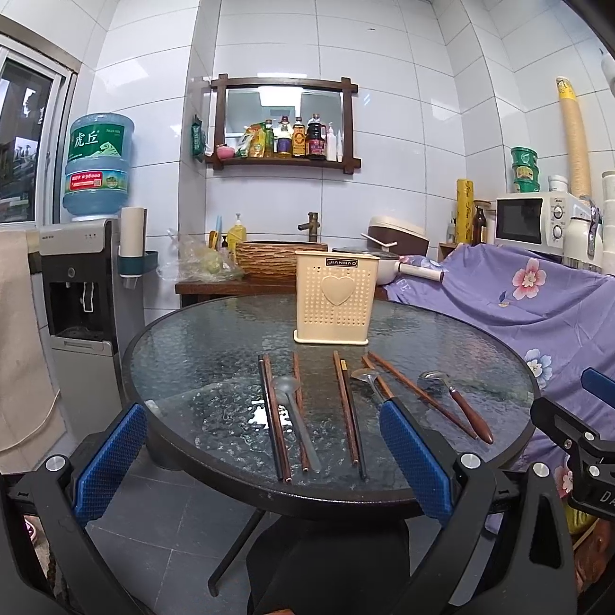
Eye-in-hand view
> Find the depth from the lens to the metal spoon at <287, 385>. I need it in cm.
roughly 34.1 cm
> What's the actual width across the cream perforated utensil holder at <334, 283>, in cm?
roughly 13.2 cm
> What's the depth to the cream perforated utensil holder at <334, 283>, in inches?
roughly 18.3 in
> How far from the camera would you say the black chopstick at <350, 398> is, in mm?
roughly 321 mm
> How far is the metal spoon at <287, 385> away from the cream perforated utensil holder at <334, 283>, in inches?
roughly 8.1 in
